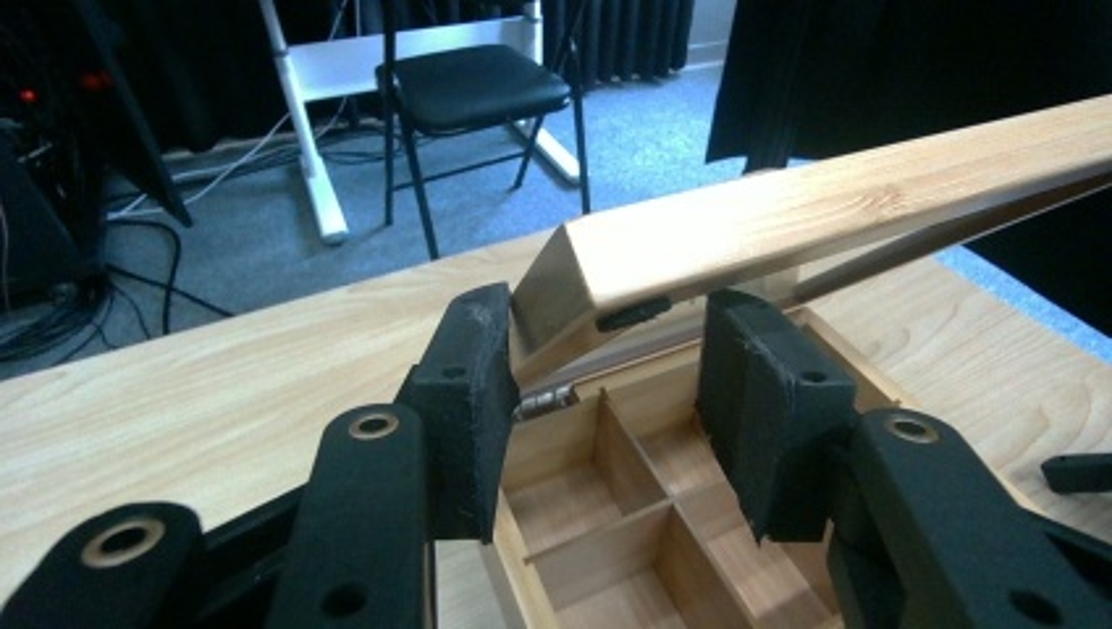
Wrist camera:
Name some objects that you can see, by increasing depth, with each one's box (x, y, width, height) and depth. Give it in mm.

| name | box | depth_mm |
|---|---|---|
| wooden compartment box | [496, 314, 406, 315] | 325 |
| black folding chair | [375, 0, 215, 259] | 1213 |
| white metal stand | [260, 0, 320, 244] | 1612 |
| black curtain | [100, 0, 390, 152] | 1765 |
| black curtain | [543, 0, 152, 89] | 2250 |

